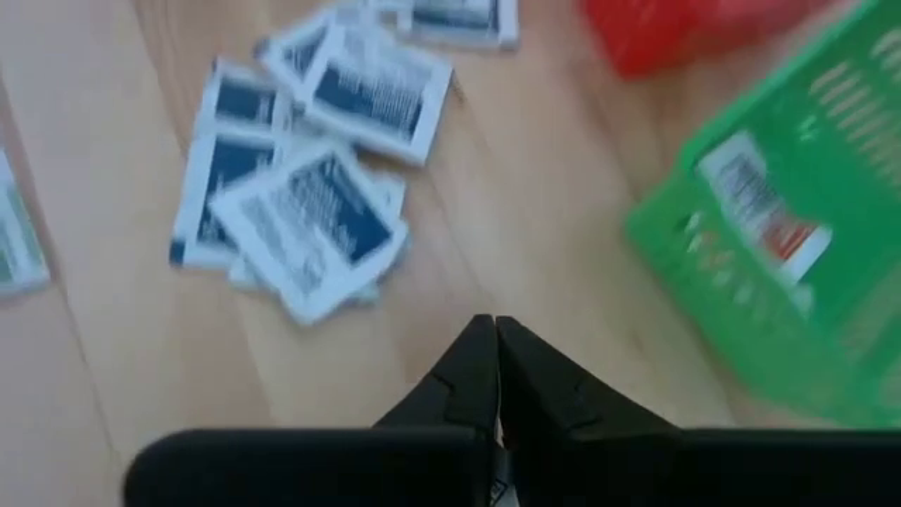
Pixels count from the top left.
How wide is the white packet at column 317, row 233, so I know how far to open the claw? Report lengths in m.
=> 0.048
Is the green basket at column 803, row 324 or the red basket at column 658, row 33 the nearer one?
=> green basket
